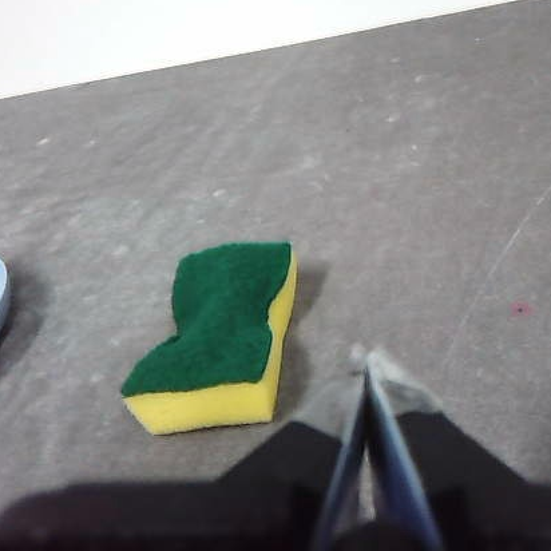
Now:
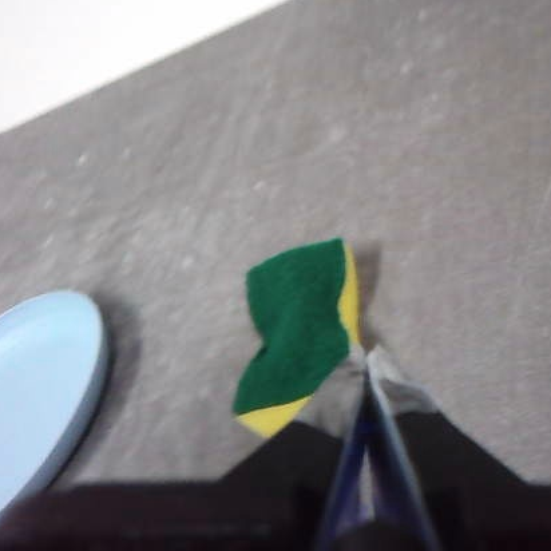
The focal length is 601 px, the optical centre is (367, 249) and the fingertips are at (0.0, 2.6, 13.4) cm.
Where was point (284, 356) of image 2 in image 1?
[195, 343]
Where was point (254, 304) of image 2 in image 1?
[179, 291]
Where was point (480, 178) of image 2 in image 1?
[443, 223]
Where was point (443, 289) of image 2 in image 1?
[383, 317]
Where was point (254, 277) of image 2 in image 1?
[187, 264]
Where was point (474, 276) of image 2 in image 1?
[418, 309]
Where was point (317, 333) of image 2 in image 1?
[240, 326]
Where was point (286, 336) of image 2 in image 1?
[205, 324]
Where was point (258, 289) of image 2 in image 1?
[188, 276]
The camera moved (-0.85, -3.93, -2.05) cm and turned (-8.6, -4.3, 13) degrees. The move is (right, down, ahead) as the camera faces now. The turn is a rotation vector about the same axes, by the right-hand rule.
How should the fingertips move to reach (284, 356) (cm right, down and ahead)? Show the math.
Same point in image 1: (195, 343)
Lens distortion: small
With the camera's turn undone = (195, 343) rotated by (8.6, 4.3, -13) degrees = (259, 282)
Shift in y = 282 − 356 = -74 px
Pixels from centre = 282 − 249 = 33 px
Depth = (focal length × move down − pixels from centre × move ahead) ÷ shift = (601 × (-3.93) − 33 × (-2.05)) ÷ (-74) = (-2361.93 − (-67.65)) ÷ (-74) = -2294.28 ÷ (-74) = 31.0 cm
Right of the camera = (x − centre x) × depth ÷ focal length = (284 − 367) × 31.0 ÷ 601 = -4.3 cm
Down from the camera = (y − centre y) × depth ÷ focal length = (356 − 249) × 31.0 ÷ 601 = 5.5 cm
From the fingertips = (right, down, depth) − fingertips = (-4.3, 5.5, 31.0) − (0.0, 2.6, 13.4) = (-4.3, 2.9, 17.6) cm
Would the fingertips close on that exact spot? no
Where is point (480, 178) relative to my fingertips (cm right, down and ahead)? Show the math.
Same point in image 1: (443, 223)
Lens distortion: small
With the camera's turn undone = (443, 223) rotated by (8.6, 4.3, -13) degrees = (473, 109)
Shift in y = 109 − 178 = -69 px
Pixels from centre = 109 − 249 = -140 px
Depth = (focal length × move down − pixels from centre × move ahead) ÷ shift = (601 × (-3.93) − (-140) × (-2.05)) ÷ (-69) = (-2361.93 − 287) ÷ (-69) = -2648.93 ÷ (-69) = 38.4 cm
Right of the camera = (x − centre x) × depth ÷ focal length = (480 − 367) × 38.4 ÷ 601 = 7.2 cm
Down from the camera = (y − centre y) × depth ÷ focal length = (178 − 249) × 38.4 ÷ 601 = -4.5 cm
From the fingertips = (right, down, depth) − fingertips = (7.2, -4.5, 38.4) − (0.0, 2.6, 13.4) = (7.2, -7.1, 25.0) cm
Would the fingertips close on that exact spot? no
